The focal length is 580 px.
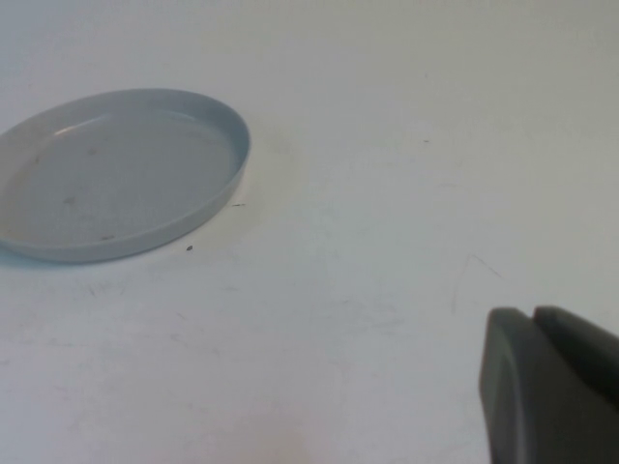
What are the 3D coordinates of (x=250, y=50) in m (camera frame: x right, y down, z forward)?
(-0.047, -0.177, 0.551)

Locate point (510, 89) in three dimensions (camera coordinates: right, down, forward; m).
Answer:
(0.166, -0.119, 0.467)

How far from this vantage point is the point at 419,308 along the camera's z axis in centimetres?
29.1

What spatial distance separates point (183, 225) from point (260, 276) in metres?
0.06

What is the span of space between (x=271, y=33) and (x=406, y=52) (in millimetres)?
141

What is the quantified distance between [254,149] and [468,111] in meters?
0.17

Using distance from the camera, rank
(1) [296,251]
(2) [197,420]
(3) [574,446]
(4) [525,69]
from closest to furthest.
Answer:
(3) [574,446] → (2) [197,420] → (1) [296,251] → (4) [525,69]

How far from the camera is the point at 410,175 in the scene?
381 millimetres

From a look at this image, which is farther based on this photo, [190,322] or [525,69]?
[525,69]

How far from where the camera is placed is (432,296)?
0.30 m

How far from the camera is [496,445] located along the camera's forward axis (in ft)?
0.36

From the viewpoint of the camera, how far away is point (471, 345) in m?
0.27

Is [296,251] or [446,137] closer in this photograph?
[296,251]

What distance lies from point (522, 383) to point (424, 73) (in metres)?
0.45

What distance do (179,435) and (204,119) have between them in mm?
267

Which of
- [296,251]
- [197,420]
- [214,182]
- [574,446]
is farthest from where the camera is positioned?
[214,182]

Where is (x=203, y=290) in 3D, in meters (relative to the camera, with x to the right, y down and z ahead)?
(-0.052, 0.028, 0.308)

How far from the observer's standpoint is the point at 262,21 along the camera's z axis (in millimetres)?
609

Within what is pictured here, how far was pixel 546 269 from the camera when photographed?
30.8 centimetres

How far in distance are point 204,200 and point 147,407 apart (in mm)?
150

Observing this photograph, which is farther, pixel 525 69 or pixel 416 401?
pixel 525 69

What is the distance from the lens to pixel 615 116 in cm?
42.5

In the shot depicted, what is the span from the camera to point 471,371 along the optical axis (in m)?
0.26
